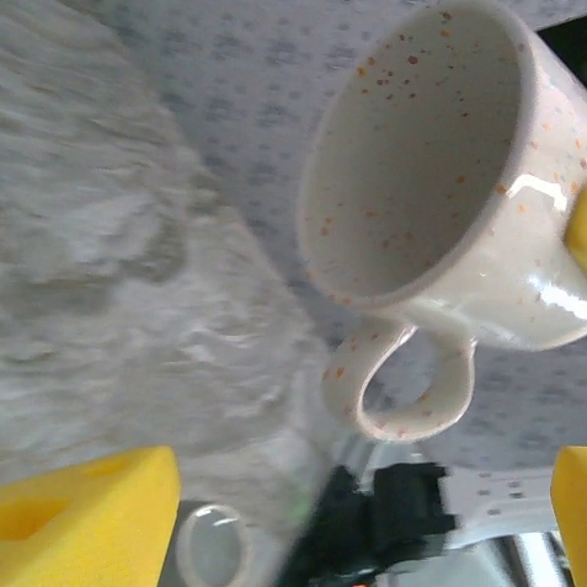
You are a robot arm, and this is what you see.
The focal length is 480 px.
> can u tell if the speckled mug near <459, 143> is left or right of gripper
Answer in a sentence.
With respect to the fingers, the speckled mug near <459, 143> is located on the right.
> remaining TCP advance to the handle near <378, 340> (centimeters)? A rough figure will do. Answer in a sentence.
Only counting the approach direction, the handle near <378, 340> is forward of the fingertip plane by 5 centimeters.
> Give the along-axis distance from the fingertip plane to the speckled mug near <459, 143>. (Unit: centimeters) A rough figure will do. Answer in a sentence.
Counting only the direction the gripper points, the speckled mug near <459, 143> is ahead of the jaw tips by 11 centimeters.
